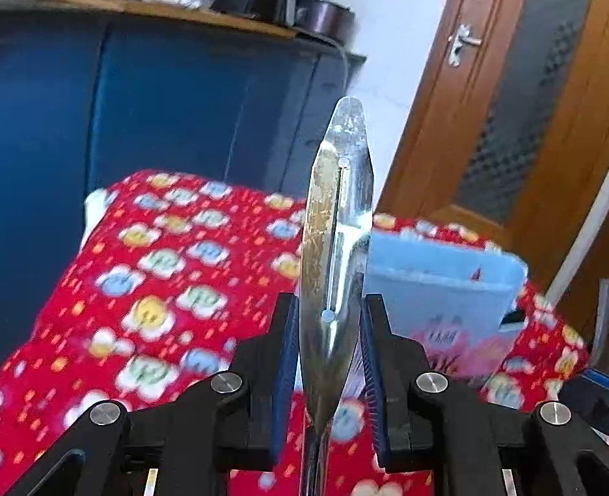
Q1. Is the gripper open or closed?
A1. The gripper is closed around a shiny metal utensil.

Q2. Tell me the distance from the camera to the metal spatula handle seen at 336,224.
A2. Roughly 129 mm from the viewpoint.

Q3. depth from camera for the point at 402,122
A3. 1574 mm or so.

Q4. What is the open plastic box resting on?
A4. On the patterned cloth

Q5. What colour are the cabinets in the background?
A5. The cabinets are dark blue.

Q6. Tell me by how much the red smiley-patterned cloth seen at 161,276 is farther from the camera than the pale blue utensil box seen at 447,296.
A6. Depth difference is 87 mm.

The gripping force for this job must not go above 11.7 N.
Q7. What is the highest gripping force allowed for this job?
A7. The highest gripping force allowed is 11.7 N.

